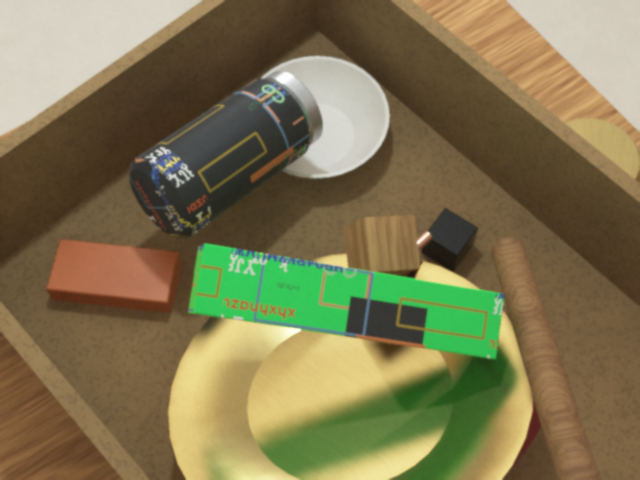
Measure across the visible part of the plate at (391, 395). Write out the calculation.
Real span ≈ 25.0 cm
Edge pixels: (171, 395), (532, 395)
Apparent span = 532 - 171 = 361 px
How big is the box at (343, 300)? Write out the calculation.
Real span ≈ 20.6 cm
Edge pixels: (193, 277), (500, 324)
Apparent span = √((500 - 193)² + (324 - 277)²) = 311 px
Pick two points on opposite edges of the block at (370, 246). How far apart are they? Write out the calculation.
Real span ≈ 5.2 cm
Edge pixels: (346, 249), (416, 242)
Apparent span = √((416 - 346)² + (249 - 242)²) = 70 px
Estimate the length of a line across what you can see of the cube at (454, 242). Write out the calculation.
Real span ≈ 3.5 cm
Edge pixels: (430, 228), (468, 251)
Apparent span = √((468 - 430)² + (251 - 228)²) = 44 px
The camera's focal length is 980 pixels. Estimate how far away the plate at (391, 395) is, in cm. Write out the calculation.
Depth = focal length × real span / apparent span = 980 × 25.0 / 361 = 67.9 cm
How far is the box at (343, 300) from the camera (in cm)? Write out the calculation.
Depth = focal length × real span / apparent span = 980 × 20.6 / 311 = 64.9 cm
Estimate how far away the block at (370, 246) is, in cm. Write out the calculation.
Depth = focal length × real span / apparent span = 980 × 5.2 / 70 = 72.8 cm
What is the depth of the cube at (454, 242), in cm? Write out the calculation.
Depth = focal length × real span / apparent span = 980 × 3.5 / 44 = 78.0 cm
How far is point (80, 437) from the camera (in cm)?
74.1
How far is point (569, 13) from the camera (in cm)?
205.6
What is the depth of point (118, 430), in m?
0.740
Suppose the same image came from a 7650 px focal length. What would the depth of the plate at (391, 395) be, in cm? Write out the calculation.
Depth = focal length × real span / apparent span = 7650 × 25.0 / 361 = 529.8 cm
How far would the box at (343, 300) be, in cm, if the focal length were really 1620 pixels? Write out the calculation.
Depth = focal length × real span / apparent span = 1620 × 20.6 / 311 = 107.3 cm
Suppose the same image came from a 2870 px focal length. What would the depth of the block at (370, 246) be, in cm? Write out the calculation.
Depth = focal length × real span / apparent span = 2870 × 5.2 / 70 = 213.2 cm
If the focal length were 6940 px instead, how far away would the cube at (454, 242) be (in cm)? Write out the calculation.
Depth = focal length × real span / apparent span = 6940 × 3.5 / 44 = 552.0 cm
